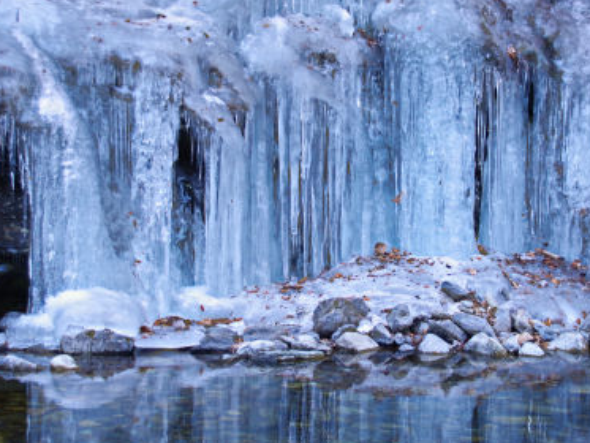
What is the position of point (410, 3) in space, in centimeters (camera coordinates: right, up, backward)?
(198, 374, -1223)

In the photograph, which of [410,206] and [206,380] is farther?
[410,206]

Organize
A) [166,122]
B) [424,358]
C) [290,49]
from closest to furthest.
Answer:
[424,358] < [166,122] < [290,49]

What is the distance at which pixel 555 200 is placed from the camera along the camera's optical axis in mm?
12005

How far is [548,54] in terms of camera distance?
12359 mm

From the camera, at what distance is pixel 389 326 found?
833cm

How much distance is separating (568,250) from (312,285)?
458 centimetres

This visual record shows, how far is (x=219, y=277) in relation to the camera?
9.59 metres

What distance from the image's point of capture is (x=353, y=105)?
449 inches

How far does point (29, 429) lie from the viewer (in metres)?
4.56

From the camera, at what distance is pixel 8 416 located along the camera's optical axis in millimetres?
4872

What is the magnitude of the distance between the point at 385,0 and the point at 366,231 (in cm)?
426

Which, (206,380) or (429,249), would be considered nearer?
(206,380)

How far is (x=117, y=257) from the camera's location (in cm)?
896

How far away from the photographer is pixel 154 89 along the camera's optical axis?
9231 mm

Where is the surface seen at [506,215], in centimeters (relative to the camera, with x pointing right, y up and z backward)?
(342, 9, -1162)

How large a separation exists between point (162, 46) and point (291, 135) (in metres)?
2.20

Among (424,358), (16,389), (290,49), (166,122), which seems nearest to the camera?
(16,389)

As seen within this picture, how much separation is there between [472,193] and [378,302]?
3.24 metres

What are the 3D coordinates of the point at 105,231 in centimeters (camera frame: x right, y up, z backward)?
(-230, -12, -893)

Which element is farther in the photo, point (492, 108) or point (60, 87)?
point (492, 108)

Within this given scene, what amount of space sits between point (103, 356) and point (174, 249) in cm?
280

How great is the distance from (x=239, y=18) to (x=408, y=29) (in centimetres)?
284
